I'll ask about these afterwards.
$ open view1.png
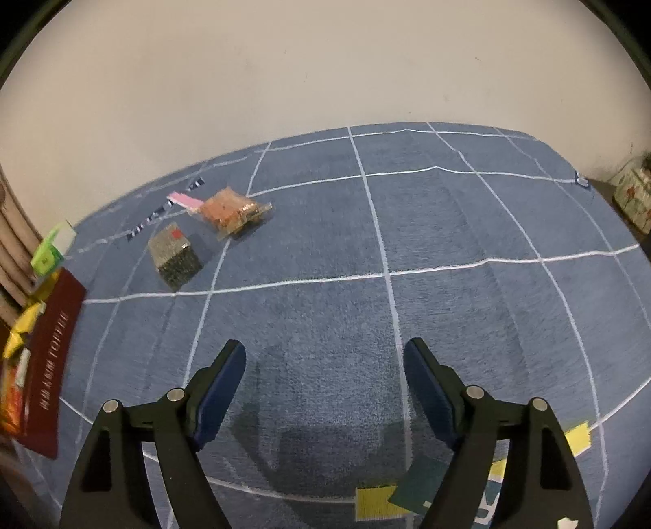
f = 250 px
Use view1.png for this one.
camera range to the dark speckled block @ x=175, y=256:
169 millimetres
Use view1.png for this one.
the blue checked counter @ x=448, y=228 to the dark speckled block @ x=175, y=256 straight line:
208 millimetres
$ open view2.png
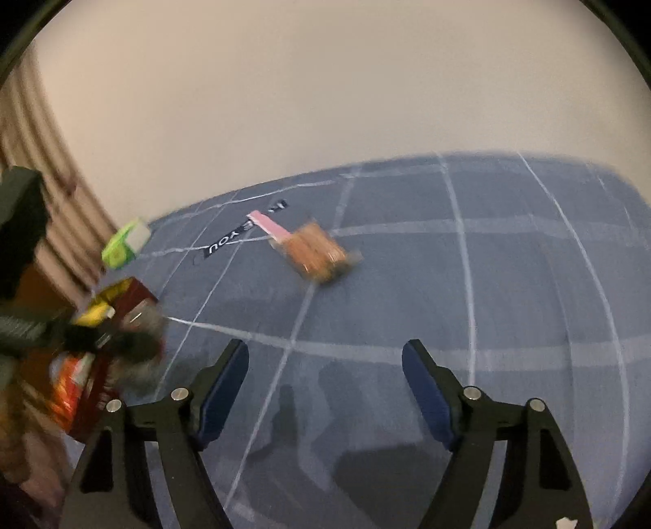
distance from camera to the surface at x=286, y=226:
291 millimetres
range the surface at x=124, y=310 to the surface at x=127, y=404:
115 millimetres
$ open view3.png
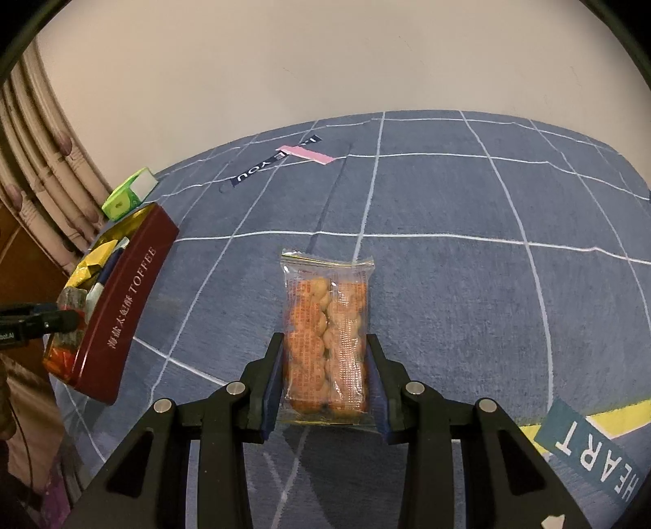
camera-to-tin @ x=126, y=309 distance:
185 millimetres
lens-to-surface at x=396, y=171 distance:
218 millimetres
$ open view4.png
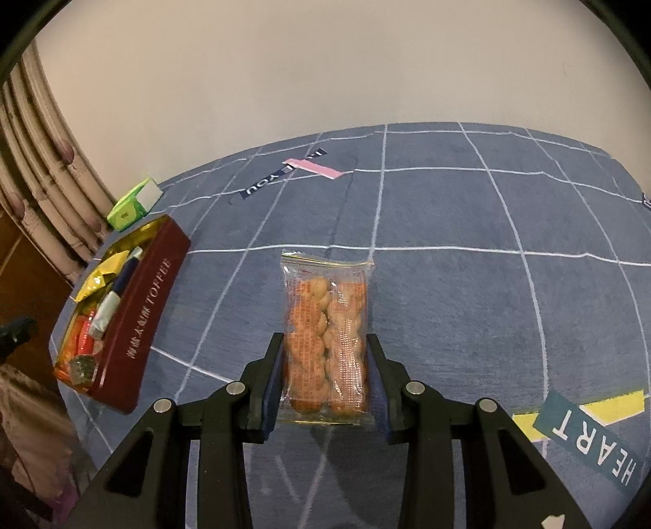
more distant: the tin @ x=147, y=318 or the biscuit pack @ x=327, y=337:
the tin
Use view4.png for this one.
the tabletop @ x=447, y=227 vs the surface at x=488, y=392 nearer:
the surface at x=488, y=392
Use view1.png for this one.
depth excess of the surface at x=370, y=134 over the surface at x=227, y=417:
193 millimetres
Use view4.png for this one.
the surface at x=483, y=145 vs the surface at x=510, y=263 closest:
the surface at x=510, y=263
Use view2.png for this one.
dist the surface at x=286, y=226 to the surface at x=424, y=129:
233 millimetres
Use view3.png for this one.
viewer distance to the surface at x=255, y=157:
346 millimetres
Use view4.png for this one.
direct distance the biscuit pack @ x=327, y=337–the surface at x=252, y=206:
237 millimetres
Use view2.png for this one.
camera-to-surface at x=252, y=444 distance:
128 millimetres
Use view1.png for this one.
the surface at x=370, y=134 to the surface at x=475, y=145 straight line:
146 millimetres
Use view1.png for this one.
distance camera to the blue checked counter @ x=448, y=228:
168 millimetres
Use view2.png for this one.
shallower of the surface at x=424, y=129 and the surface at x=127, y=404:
the surface at x=127, y=404
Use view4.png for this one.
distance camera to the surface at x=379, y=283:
173 millimetres
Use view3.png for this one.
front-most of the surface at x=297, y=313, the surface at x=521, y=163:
the surface at x=297, y=313
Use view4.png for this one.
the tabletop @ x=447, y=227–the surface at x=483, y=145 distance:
188 millimetres
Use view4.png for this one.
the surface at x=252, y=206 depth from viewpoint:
296 millimetres
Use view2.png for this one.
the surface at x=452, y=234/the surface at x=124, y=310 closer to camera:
the surface at x=452, y=234
